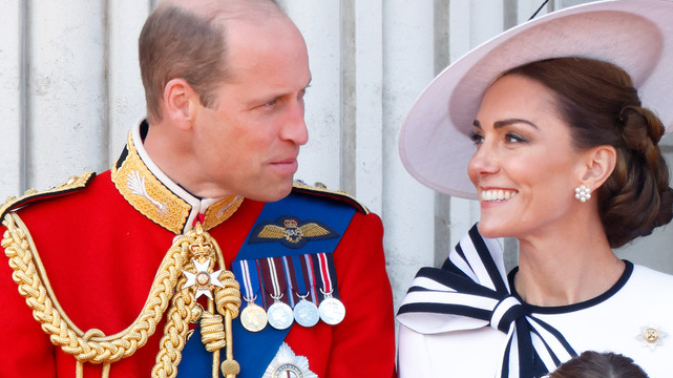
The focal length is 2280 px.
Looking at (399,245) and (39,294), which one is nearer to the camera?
(39,294)

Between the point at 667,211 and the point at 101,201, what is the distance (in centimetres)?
152

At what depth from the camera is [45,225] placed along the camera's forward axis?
5103mm

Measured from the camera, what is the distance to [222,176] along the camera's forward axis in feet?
16.9

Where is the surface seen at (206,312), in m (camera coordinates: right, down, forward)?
(-0.29, 0.28, 5.14)

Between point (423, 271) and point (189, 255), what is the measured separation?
0.91 metres

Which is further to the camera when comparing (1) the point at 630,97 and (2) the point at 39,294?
(1) the point at 630,97

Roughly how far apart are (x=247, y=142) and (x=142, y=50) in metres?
0.42

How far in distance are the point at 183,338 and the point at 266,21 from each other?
2.42ft

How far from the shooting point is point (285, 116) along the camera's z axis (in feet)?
16.9

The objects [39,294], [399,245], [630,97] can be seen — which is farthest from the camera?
[399,245]

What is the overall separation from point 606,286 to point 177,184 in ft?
3.69

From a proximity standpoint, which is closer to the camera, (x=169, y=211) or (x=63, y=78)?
(x=169, y=211)

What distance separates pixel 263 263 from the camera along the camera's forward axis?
539cm

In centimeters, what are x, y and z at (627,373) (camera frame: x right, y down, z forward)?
(58, 37, 457)

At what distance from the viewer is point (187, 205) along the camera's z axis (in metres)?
5.20

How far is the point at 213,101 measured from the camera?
16.7ft

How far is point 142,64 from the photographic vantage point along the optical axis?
536 centimetres

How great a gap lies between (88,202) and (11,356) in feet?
2.03

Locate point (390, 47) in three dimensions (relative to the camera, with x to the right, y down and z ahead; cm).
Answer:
(18, -47, 762)

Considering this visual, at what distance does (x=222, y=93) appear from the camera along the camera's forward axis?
5080mm

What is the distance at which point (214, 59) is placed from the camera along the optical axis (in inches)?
200

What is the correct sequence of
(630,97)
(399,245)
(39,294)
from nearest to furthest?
(39,294) < (630,97) < (399,245)
